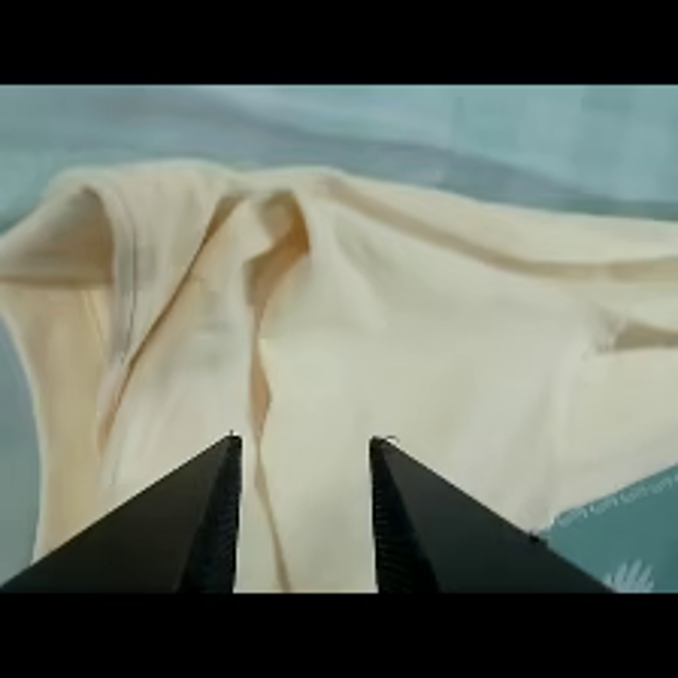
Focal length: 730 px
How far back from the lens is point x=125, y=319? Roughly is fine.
Looks like 21 centimetres.

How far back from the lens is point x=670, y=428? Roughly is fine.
Looks like 45 centimetres.

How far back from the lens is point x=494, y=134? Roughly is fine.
Looks like 28 centimetres.

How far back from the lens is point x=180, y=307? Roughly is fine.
Looks like 22 centimetres.

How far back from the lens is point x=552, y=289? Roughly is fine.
Looks like 34 centimetres.

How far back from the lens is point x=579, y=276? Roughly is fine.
Looks like 34 centimetres.

